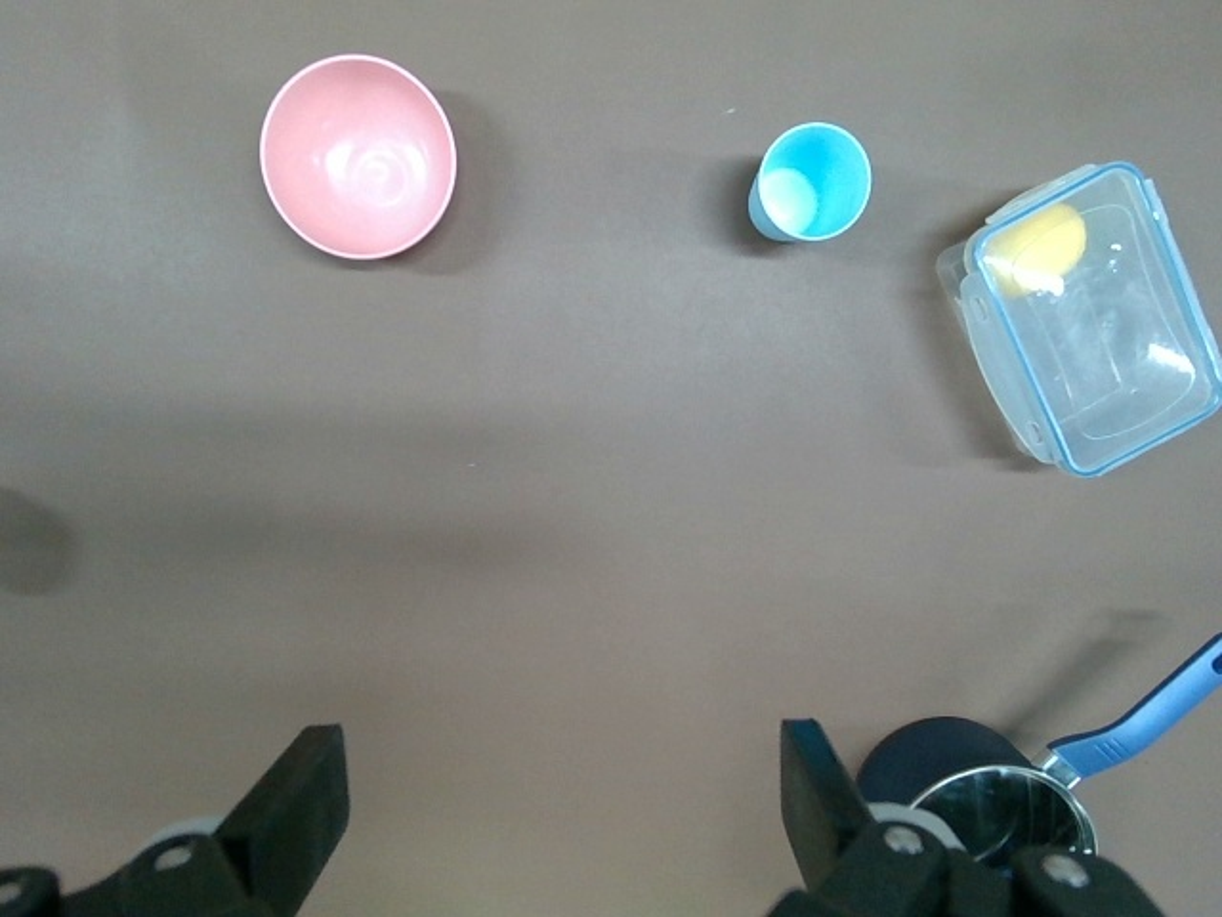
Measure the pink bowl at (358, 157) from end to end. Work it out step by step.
Actual span ≈ 13.5 cm
Edge pixels: (358, 56), (358, 258)
Span in the image = 258 - 56 = 202 px
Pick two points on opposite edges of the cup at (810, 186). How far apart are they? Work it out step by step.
Actual span ≈ 8.1 cm
Edge pixels: (810, 123), (810, 239)
Span in the image = 239 - 123 = 116 px
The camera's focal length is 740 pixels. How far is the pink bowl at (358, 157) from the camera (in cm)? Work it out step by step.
Depth = focal length * actual span / span in the image = 740 * 13.5 / 202 = 49.5 cm
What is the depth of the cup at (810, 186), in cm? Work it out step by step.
Depth = focal length * actual span / span in the image = 740 * 8.1 / 116 = 51.7 cm
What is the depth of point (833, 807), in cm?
11.5
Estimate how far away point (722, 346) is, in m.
0.585
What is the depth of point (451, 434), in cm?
58.9
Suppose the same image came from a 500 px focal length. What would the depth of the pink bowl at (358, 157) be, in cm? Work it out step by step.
Depth = focal length * actual span / span in the image = 500 * 13.5 / 202 = 33.4 cm
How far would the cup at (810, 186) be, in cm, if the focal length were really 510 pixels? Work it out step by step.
Depth = focal length * actual span / span in the image = 510 * 8.1 / 116 = 35.6 cm
